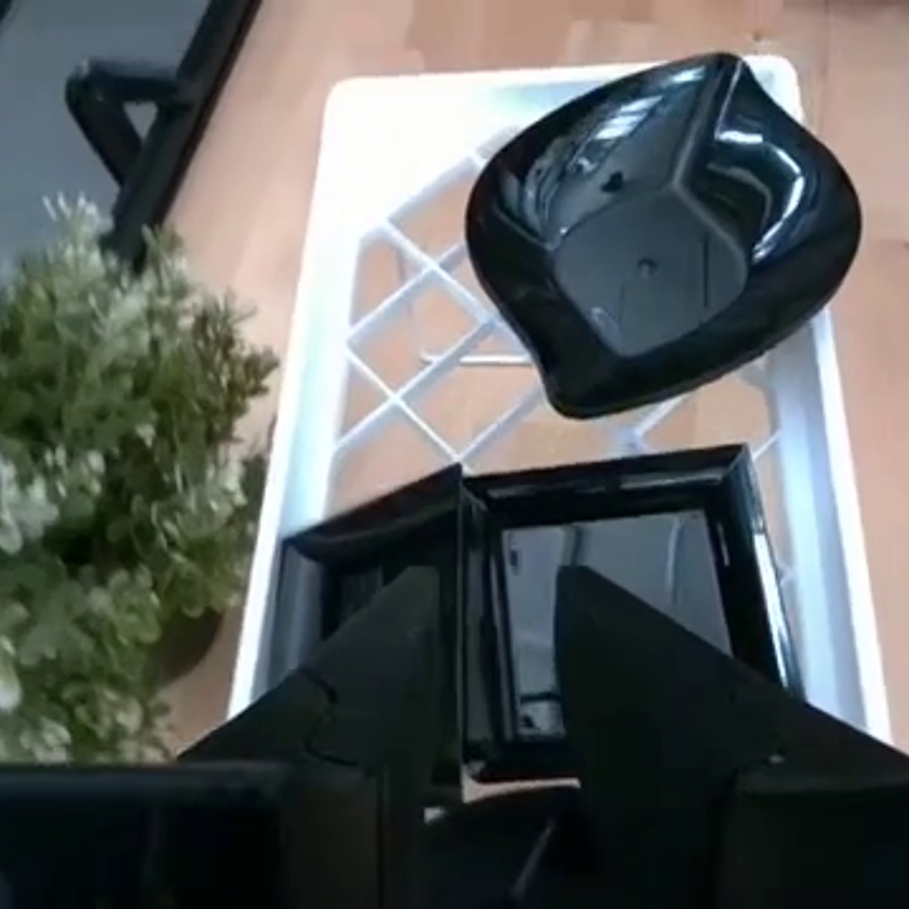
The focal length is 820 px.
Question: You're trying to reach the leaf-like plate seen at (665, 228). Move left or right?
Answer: Right

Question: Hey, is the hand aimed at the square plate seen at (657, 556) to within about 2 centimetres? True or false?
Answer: False

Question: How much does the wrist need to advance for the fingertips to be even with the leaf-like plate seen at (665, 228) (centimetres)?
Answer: Approximately 10.0 centimetres

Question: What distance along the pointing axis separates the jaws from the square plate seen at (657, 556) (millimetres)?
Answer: Approximately 56 millimetres

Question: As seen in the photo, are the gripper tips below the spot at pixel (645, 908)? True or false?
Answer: False

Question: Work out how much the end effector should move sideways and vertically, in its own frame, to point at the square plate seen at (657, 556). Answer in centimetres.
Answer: Right: 3.8 centimetres and down: 2.1 centimetres

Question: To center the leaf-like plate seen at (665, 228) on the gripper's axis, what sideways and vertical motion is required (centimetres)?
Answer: Right: 4.5 centimetres and up: 4.2 centimetres

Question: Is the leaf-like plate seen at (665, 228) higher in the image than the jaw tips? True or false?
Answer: True

